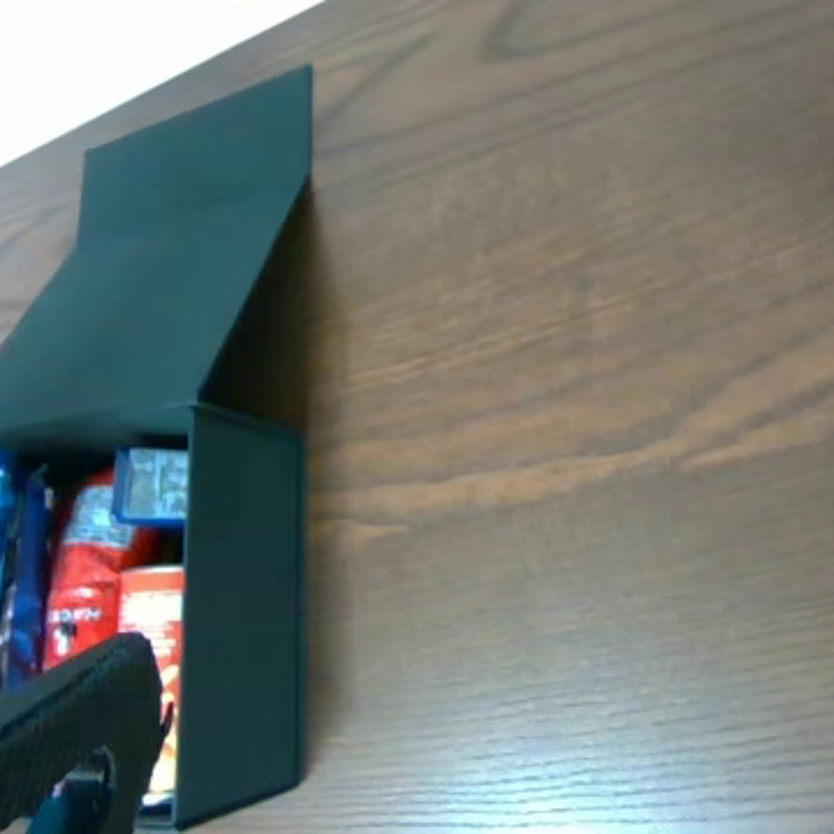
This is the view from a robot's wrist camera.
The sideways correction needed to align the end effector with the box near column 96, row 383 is 220 mm to the left.
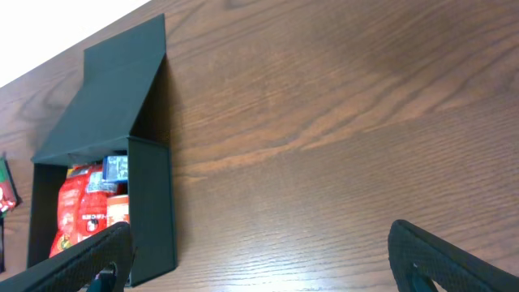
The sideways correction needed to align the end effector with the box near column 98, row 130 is 229 mm to the left.
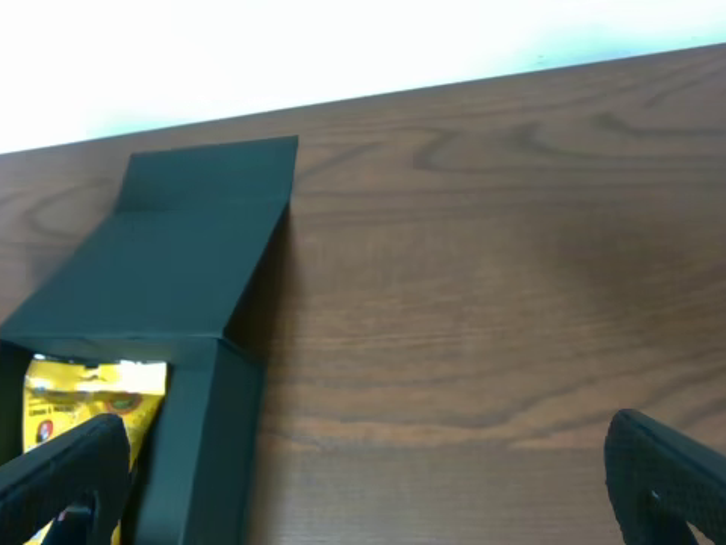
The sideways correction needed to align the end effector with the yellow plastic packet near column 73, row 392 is 237 mm to the left.
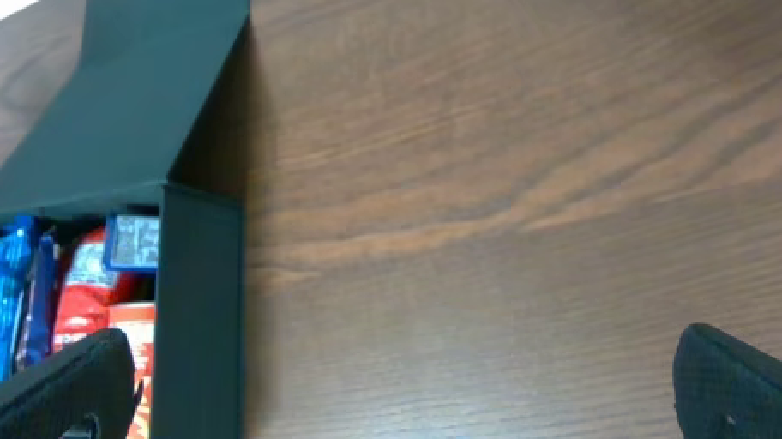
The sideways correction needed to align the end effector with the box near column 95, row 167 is 216 mm to the left.
